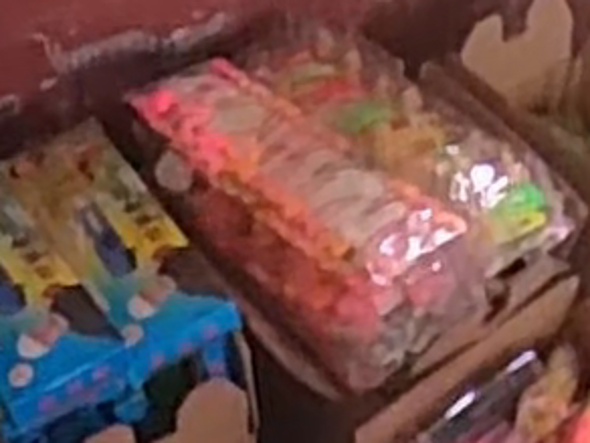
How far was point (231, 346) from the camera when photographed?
2.674 ft

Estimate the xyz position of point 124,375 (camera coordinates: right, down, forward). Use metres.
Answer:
(-0.089, 0.080, 0.761)

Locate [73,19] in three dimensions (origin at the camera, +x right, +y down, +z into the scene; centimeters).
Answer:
(-13.9, -12.7, 90.7)

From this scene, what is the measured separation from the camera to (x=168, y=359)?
31.12 inches

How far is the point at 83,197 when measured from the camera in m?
0.85

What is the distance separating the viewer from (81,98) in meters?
0.93

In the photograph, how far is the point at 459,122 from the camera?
0.92 metres

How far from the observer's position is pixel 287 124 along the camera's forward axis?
2.953 feet

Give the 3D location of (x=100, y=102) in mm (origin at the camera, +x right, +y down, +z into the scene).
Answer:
(-126, -77, 933)

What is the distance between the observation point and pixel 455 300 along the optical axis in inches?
33.16

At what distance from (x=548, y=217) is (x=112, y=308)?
26.7 centimetres

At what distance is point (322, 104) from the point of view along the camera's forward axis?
3.027 feet

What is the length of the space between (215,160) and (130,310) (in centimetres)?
12.6

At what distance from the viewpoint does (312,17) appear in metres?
1.04

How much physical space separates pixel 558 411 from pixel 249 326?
7.22 inches
